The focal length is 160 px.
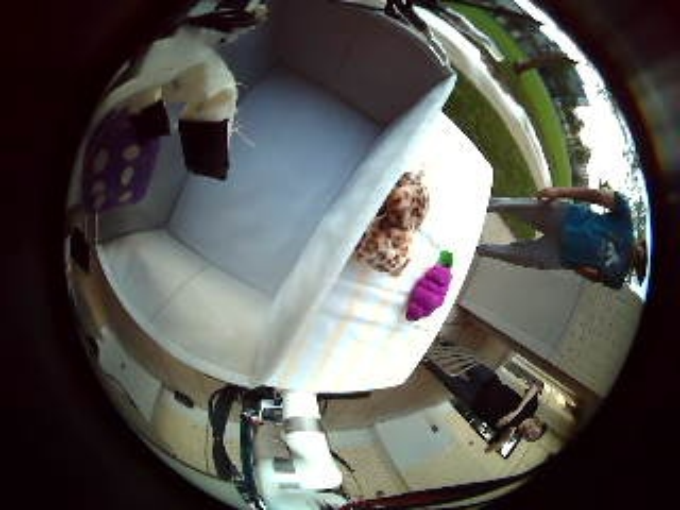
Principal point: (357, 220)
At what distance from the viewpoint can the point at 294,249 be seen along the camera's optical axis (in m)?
0.217

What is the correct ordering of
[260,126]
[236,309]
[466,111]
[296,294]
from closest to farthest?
1. [296,294]
2. [236,309]
3. [260,126]
4. [466,111]

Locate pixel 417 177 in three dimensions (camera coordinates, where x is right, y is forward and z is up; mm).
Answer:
(84, 197, 75)

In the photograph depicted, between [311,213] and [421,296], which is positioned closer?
[311,213]

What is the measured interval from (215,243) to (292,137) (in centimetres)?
18.6

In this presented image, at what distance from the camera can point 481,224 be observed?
35.9 cm

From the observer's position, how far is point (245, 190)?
0.615ft

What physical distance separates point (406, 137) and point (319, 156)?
0.147m

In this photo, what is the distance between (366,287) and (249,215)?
0.719ft

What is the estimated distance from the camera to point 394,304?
0.987 ft

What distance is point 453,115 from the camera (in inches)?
44.66

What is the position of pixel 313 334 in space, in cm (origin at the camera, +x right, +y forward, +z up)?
(-7.5, 25.7, -18.4)

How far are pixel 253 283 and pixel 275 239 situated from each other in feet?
0.247

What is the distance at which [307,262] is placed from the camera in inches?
5.81

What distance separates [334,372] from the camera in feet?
0.946

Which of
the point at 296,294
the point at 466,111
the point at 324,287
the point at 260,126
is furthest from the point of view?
the point at 466,111

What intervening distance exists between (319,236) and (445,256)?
276 millimetres

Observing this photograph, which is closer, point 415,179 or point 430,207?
point 415,179

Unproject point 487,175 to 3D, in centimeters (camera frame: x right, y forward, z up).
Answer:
(36.8, 34.4, 16.2)

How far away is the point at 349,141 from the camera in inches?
8.56

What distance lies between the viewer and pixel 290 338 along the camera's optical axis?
82 mm

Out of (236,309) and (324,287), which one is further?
(236,309)

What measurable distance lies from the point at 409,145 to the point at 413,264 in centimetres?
25.4
